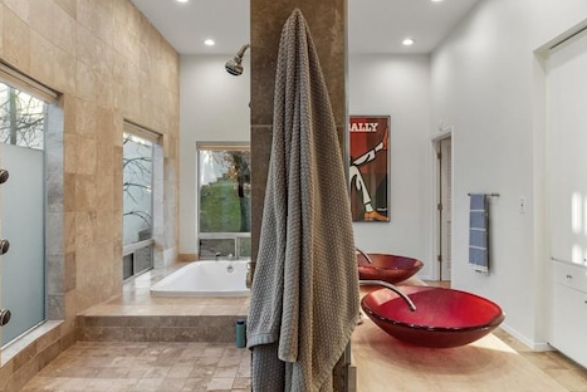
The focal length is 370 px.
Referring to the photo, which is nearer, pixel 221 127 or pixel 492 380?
pixel 492 380

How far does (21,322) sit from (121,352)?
0.63m

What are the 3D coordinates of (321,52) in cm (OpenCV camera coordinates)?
(7, -36, 92)

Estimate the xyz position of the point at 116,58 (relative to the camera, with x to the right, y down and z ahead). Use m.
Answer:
(-1.53, -1.20, 3.28)

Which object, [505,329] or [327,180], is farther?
[505,329]

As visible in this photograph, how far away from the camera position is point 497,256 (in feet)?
10.4

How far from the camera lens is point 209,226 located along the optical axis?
4.91 m

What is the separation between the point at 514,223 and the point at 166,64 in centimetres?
400

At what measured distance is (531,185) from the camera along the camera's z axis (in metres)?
2.62

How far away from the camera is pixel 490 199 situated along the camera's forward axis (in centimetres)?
323

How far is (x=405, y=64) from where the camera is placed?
479 centimetres

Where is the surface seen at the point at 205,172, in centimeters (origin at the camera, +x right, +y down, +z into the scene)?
(-114, -31, 495)

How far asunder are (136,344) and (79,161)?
1396mm

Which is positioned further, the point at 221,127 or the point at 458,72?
the point at 221,127

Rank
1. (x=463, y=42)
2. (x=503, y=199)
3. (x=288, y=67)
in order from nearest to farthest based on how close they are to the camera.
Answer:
(x=288, y=67), (x=503, y=199), (x=463, y=42)

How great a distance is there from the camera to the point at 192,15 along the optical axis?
3738 millimetres

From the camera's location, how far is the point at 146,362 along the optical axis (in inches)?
99.6

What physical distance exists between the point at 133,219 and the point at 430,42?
3.97 metres

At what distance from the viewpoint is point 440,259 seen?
4703 millimetres

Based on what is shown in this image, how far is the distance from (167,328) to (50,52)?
6.66ft

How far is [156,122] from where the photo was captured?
4.20 metres

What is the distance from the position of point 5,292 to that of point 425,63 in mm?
4801

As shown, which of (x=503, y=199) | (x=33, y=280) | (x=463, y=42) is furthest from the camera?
(x=463, y=42)
